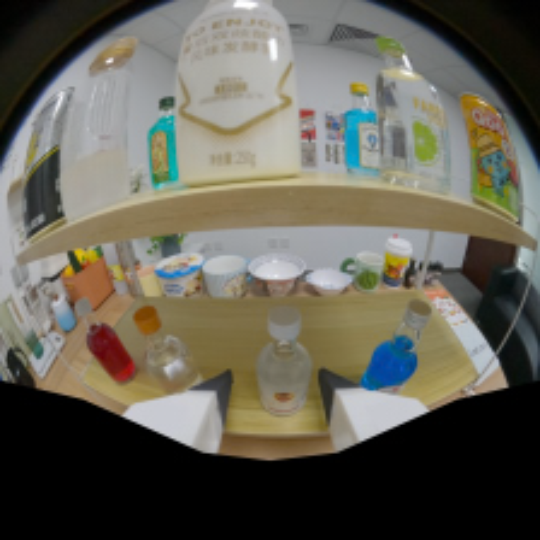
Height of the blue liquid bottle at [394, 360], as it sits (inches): 3.9
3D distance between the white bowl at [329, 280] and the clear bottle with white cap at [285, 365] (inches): 19.6
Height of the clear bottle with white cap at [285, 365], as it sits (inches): 3.9
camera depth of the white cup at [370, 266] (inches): 20.6
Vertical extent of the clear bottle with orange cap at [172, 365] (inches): 3.8
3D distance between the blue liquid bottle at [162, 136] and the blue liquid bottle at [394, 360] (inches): 10.3
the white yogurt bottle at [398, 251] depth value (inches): 20.0
